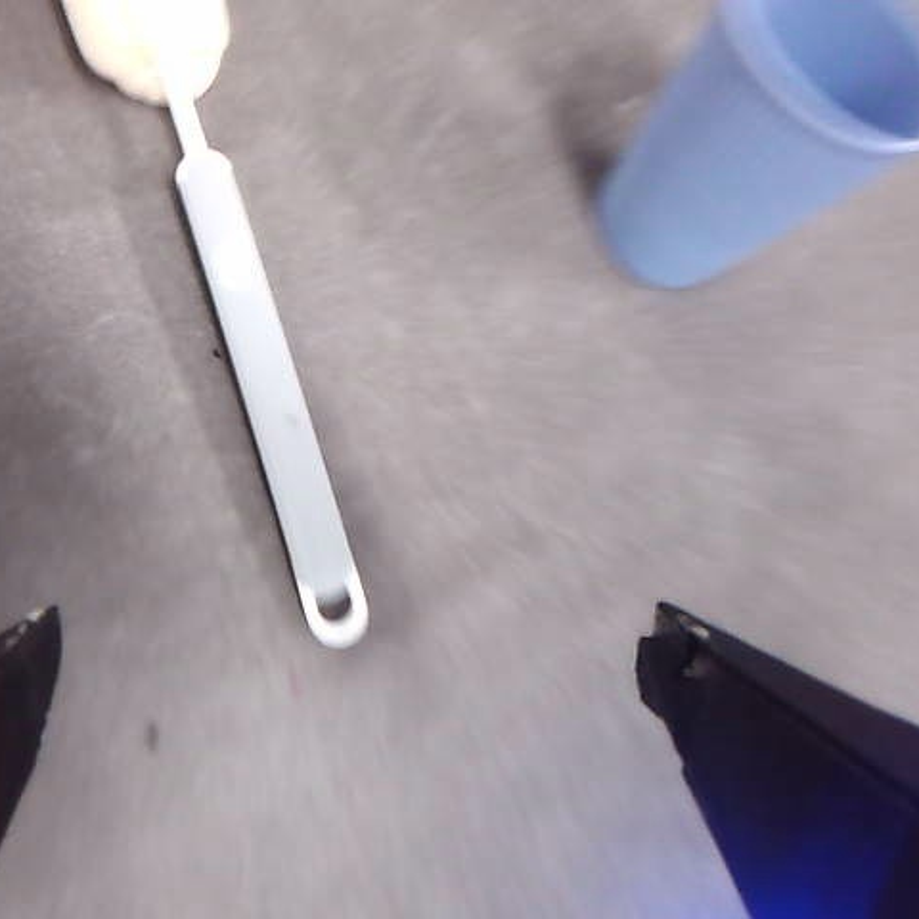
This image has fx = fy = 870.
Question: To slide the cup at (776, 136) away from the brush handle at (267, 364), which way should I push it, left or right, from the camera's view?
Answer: right

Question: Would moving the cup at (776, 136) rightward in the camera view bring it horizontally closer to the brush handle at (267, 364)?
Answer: no

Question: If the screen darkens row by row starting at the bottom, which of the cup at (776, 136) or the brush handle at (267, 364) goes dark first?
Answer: the brush handle

